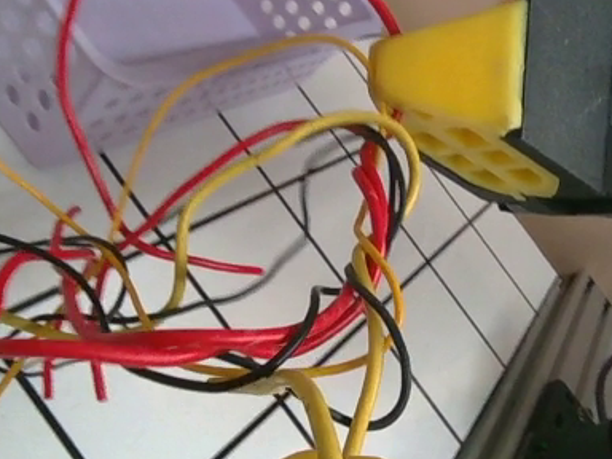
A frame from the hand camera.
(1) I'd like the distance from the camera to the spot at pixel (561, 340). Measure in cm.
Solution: Estimated at 54.7 cm.
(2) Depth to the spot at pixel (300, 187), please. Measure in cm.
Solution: Somewhere near 42.0 cm.
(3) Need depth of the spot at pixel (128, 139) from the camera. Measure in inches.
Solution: 13.1 in from the camera.
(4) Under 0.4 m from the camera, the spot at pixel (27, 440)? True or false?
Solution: true
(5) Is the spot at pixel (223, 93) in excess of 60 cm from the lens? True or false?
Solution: false
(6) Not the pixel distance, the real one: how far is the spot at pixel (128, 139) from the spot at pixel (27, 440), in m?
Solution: Estimated: 0.160 m.
